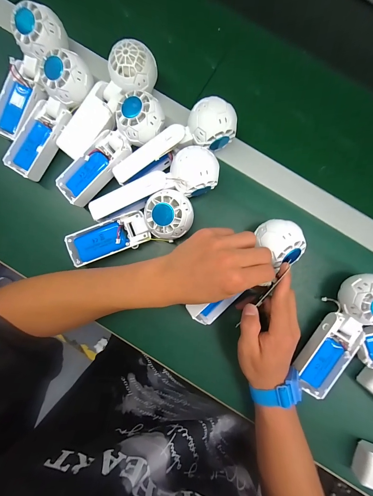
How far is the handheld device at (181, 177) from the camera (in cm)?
30.4
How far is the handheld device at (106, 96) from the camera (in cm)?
31.7
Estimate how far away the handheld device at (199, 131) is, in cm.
30.9
